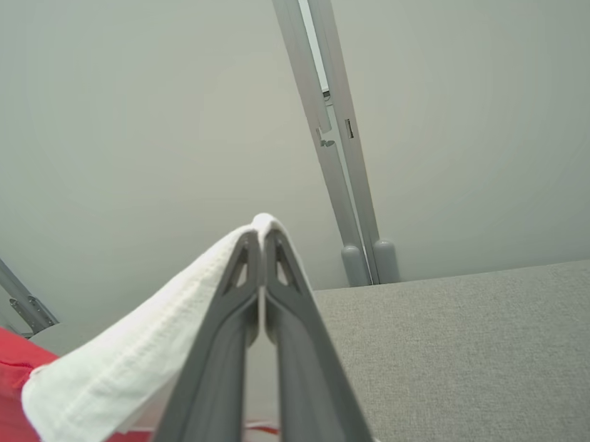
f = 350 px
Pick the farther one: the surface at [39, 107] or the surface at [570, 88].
That's the surface at [39, 107].
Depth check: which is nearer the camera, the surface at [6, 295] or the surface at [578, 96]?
That's the surface at [578, 96].
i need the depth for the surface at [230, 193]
72.0 cm from the camera.
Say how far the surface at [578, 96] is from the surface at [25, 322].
Just about 138.2 cm.
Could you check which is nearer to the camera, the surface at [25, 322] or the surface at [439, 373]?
Looks like the surface at [439, 373].
